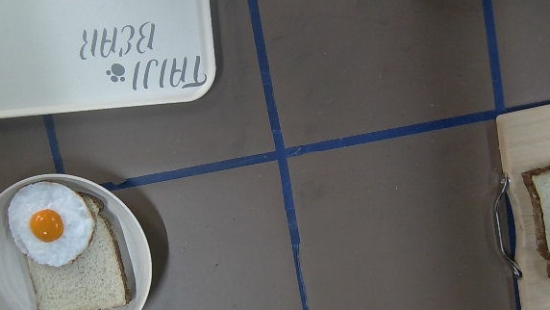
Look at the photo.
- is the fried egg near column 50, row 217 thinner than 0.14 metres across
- Yes.
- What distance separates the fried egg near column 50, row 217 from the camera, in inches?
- 18.7 inches from the camera.
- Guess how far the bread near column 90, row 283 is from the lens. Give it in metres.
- The bread near column 90, row 283 sits about 0.497 metres away.
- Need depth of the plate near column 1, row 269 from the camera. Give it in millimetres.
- About 505 millimetres.
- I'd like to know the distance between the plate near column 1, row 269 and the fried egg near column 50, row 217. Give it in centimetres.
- They're about 9.8 centimetres apart.
